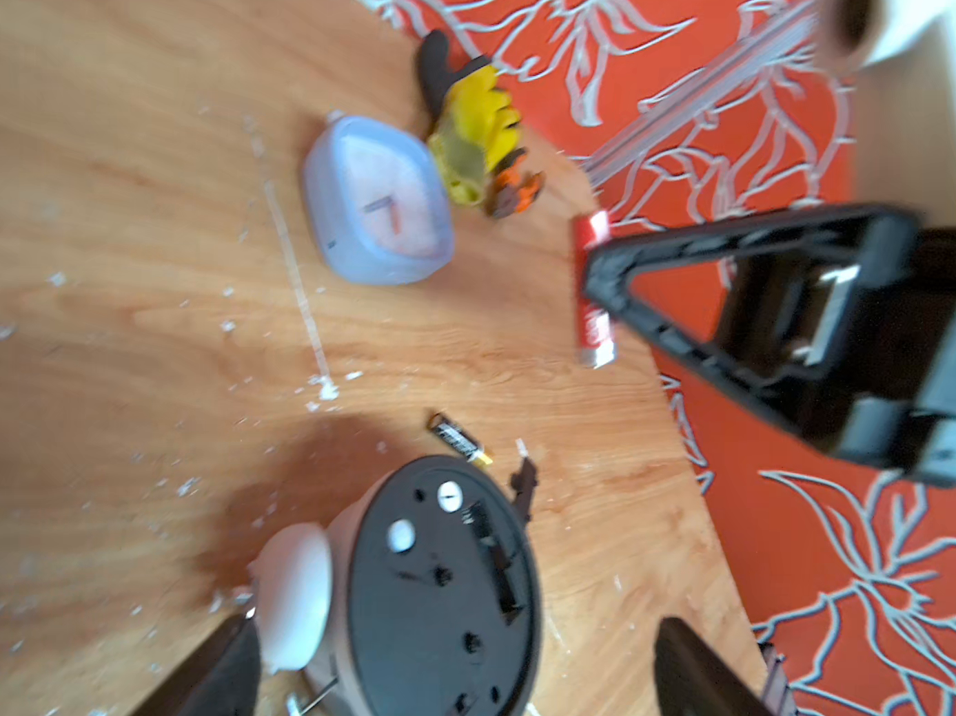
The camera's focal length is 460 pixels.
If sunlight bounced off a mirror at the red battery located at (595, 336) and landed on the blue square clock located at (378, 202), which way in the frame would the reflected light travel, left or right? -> left
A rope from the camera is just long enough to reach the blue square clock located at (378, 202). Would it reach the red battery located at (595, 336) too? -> yes
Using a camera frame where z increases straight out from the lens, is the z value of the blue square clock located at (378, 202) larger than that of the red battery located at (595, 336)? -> yes
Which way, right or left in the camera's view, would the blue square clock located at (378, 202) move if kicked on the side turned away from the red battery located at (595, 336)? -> right
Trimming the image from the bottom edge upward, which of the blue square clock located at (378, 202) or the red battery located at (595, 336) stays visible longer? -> the blue square clock
